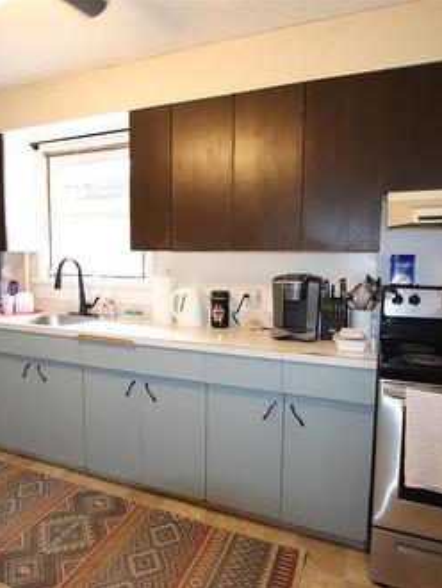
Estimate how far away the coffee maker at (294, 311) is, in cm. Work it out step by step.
Opposite edges: (299, 273), (299, 340)
Real size ~ 34.2 cm
Size in pixels = 340 - 273 = 67 px
Focal length ~ 410 px
Depth = focal length * real size / size in pixels = 410 * 34.2 / 67 = 209.3 cm
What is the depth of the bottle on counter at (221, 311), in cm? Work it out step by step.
Opposite edges: (220, 289), (220, 328)
Real size ~ 22.3 cm
Size in pixels = 328 - 289 = 39 px
Depth = focal length * real size / size in pixels = 410 * 22.3 / 39 = 234.4 cm
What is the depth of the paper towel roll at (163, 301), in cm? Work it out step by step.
Opposite edges: (162, 276), (162, 325)
Real size ~ 29.8 cm
Size in pixels = 325 - 276 = 49 px
Depth = focal length * real size / size in pixels = 410 * 29.8 / 49 = 249.3 cm
